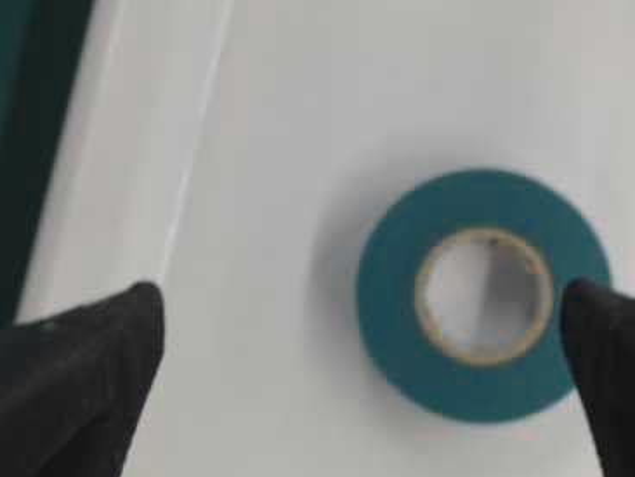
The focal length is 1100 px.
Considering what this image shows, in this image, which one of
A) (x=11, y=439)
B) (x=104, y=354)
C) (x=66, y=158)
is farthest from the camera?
(x=66, y=158)

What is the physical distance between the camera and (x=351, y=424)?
330 millimetres

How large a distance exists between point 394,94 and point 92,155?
0.091 meters

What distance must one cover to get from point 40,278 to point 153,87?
67 mm

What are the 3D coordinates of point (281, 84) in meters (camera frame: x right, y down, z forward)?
(-0.011, -0.047, 0.337)

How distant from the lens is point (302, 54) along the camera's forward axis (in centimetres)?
33.7

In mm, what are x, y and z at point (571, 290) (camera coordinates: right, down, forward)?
(37, 8, 159)

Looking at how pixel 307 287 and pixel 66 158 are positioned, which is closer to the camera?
pixel 66 158

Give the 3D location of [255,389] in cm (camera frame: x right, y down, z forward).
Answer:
(-1.9, 4.6, 33.4)

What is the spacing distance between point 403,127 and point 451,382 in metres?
0.079

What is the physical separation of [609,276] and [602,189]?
0.033 metres

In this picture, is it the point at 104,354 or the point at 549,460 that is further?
the point at 549,460

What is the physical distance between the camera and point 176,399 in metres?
0.337

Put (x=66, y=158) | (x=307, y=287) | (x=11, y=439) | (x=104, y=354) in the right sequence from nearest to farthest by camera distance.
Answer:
(x=11, y=439), (x=104, y=354), (x=66, y=158), (x=307, y=287)

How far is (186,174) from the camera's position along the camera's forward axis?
0.339m

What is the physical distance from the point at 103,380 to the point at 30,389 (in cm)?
2.4

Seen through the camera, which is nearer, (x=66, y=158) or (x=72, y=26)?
(x=66, y=158)

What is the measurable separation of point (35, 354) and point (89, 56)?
19.8 cm

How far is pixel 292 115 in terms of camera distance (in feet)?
1.104

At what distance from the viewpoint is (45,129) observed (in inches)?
13.56

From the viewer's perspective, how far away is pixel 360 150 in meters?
0.333

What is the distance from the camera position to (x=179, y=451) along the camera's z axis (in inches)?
13.21

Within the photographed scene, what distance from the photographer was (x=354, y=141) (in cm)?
33.4
